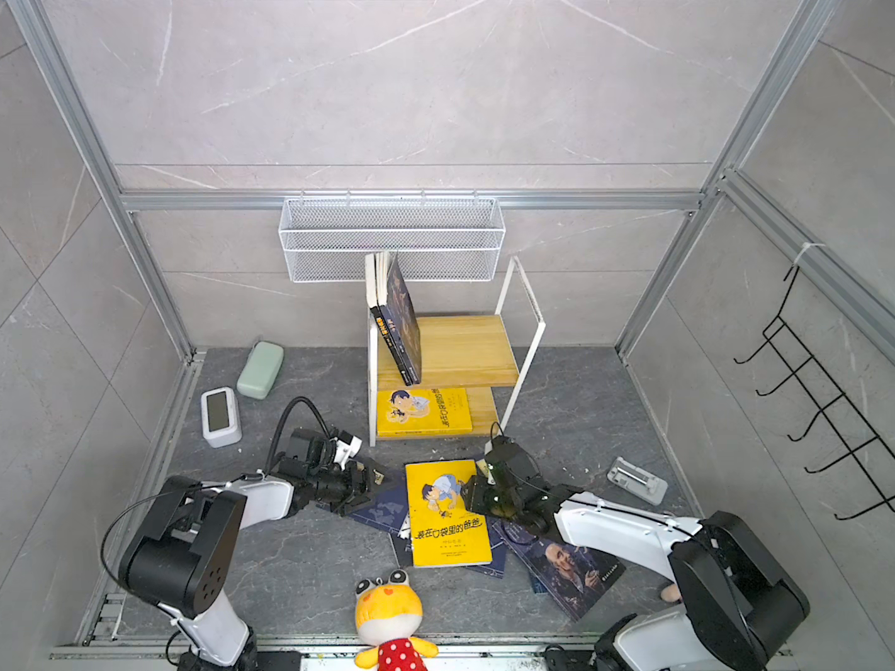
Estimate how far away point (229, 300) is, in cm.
114.7
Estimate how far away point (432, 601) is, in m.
0.829
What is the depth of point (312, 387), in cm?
116.0
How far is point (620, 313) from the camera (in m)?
1.199
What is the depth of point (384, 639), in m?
0.735
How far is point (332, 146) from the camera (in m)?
0.875
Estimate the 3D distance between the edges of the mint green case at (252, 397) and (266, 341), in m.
0.180
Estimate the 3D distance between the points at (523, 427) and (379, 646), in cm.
57.9
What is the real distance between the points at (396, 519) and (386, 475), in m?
0.107
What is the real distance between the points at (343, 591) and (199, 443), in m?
0.468
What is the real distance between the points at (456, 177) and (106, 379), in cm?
81.6
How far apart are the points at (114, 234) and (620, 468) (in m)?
1.180
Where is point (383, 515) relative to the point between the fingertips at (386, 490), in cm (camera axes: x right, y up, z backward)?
-0.6, -5.3, -1.5
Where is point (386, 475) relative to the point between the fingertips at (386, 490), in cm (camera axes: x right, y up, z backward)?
-0.1, 3.9, 4.3
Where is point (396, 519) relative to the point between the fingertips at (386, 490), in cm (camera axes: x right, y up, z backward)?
2.0, -5.6, -0.2
